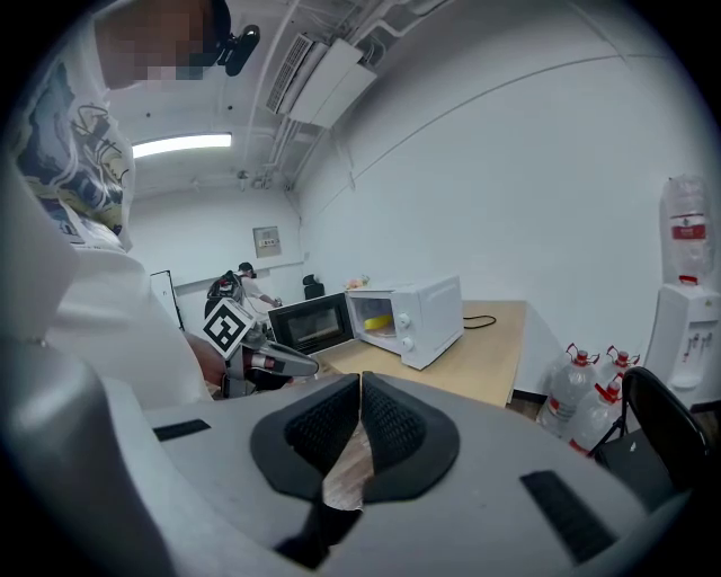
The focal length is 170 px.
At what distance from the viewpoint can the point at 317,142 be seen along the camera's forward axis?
6.867 ft

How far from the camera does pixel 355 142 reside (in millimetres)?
1639

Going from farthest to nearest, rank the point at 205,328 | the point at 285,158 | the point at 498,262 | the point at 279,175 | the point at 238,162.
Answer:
the point at 279,175 > the point at 285,158 > the point at 238,162 > the point at 498,262 > the point at 205,328

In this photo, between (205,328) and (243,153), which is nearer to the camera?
(205,328)

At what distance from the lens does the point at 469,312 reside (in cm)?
84.3

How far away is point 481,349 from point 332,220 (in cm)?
230.9

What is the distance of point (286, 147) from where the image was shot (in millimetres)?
2072

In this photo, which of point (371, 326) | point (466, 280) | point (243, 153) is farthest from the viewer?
point (243, 153)

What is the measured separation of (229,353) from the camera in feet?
0.64

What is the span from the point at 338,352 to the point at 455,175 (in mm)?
1338

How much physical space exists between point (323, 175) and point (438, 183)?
191.2 cm

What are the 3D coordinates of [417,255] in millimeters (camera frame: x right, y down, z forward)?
(465, -283, 1361)

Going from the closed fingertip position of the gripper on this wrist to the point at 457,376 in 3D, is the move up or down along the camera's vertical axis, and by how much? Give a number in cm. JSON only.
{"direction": "down", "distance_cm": 19.2}

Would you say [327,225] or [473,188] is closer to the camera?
[473,188]

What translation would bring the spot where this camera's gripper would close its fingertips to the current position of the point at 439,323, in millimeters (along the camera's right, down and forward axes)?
(256, 57, 400)

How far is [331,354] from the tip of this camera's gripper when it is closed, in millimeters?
663

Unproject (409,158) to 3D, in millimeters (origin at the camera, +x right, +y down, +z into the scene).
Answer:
(409, -1115, 1210)

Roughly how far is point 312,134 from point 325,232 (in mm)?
1574

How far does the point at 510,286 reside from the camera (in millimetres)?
842

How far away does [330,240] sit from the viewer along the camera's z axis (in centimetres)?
243.3

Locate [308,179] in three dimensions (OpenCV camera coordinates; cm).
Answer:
(-95.9, -197.4, 268.2)

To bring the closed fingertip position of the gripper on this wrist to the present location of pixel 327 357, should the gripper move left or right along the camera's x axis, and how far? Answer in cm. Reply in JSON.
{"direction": "left", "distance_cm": 13.9}

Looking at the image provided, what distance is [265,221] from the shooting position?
2.91m

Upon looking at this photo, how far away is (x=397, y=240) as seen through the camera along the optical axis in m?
1.50

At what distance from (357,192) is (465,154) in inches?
47.73

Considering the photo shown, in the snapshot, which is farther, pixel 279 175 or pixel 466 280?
pixel 279 175

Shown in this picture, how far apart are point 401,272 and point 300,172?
282.7 centimetres
